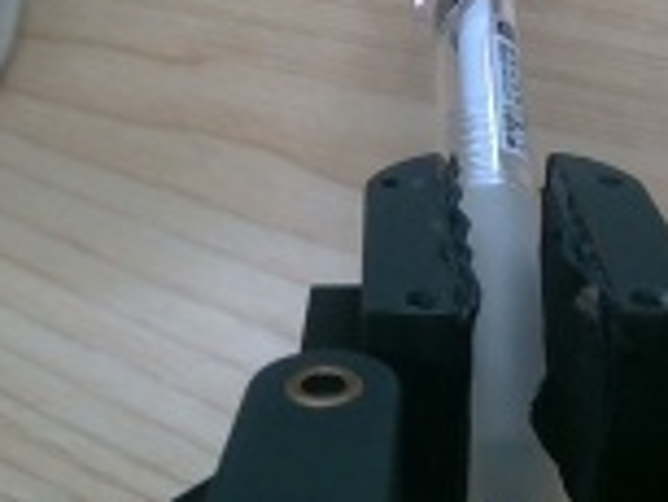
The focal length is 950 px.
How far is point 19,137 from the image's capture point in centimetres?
18.3

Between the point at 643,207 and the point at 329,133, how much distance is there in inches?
3.27

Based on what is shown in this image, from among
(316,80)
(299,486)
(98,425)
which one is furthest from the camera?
(316,80)

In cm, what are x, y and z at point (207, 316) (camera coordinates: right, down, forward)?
(-1.9, 1.0, 15.2)

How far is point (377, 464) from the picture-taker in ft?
0.213

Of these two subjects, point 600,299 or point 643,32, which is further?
point 643,32

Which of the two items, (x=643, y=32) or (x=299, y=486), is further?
(x=643, y=32)

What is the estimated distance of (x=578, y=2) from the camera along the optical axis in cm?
16.6

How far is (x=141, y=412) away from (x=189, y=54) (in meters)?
0.072

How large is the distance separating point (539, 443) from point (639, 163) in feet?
0.230

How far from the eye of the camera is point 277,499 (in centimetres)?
6.2

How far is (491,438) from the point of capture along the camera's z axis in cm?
9.1

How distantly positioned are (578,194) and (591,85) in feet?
0.232

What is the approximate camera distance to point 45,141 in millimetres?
180

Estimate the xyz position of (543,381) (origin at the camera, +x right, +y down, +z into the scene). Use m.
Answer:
(0.021, 0.013, 0.092)

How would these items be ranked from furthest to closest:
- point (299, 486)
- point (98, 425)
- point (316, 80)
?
point (316, 80)
point (98, 425)
point (299, 486)

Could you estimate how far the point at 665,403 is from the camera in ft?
0.248

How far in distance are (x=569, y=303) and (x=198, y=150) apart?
0.099 m

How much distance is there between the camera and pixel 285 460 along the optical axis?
66mm

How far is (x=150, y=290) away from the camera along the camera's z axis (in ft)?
0.516

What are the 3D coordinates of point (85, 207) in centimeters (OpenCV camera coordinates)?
(-4.3, -0.8, 17.0)

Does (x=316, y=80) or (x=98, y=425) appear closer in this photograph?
(x=98, y=425)
